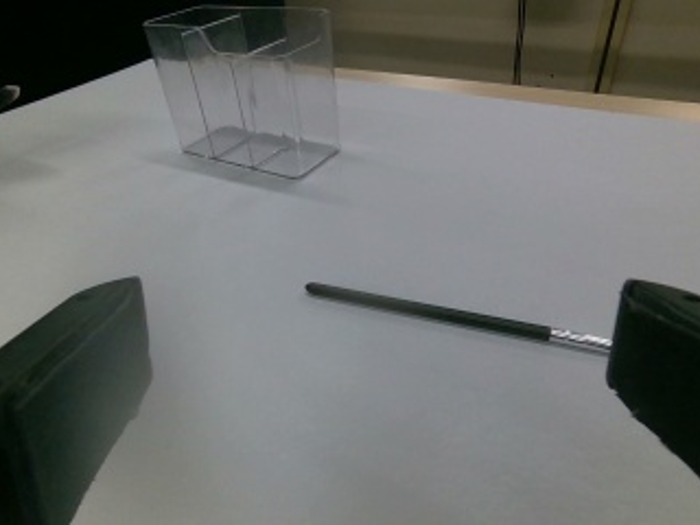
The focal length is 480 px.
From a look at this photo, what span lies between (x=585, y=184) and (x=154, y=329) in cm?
26.7

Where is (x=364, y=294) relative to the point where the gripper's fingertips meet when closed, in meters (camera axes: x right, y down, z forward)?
(0.002, 0.009, 0.123)

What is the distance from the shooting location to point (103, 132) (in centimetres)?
44.3

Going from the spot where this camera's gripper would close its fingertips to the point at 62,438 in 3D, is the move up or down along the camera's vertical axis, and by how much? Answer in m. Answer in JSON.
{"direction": "down", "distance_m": 0.017}

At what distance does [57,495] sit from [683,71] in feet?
5.184

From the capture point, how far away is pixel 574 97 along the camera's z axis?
0.478 metres

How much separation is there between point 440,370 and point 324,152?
0.207 meters

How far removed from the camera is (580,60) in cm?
133.7

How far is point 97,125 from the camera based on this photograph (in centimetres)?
45.8

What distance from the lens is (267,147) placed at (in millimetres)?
331

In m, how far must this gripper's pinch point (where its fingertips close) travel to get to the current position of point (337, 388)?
0.093

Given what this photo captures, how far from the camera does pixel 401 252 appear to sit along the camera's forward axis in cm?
26.2

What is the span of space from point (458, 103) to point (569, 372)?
0.300 m

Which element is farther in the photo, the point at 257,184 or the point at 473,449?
the point at 257,184

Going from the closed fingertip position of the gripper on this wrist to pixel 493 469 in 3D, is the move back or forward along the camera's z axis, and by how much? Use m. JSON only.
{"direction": "forward", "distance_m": 0.050}

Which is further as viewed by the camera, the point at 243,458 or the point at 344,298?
the point at 344,298

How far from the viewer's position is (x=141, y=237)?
29.4cm

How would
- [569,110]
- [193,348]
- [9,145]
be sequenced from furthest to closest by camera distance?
[9,145]
[569,110]
[193,348]

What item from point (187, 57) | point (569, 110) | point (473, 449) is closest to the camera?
point (473, 449)

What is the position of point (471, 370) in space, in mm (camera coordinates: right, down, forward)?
(50, 44, 196)

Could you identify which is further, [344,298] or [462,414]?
[344,298]

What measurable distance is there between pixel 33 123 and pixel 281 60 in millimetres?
350

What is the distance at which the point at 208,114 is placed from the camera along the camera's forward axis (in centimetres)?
34.4

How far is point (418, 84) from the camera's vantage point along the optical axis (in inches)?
21.27

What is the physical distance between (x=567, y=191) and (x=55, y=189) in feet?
1.200

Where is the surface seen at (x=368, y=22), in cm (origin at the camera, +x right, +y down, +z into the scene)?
(6.0, -78.2, 154.5)

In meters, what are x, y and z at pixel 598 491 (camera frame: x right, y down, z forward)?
(0.080, 0.073, 0.154)
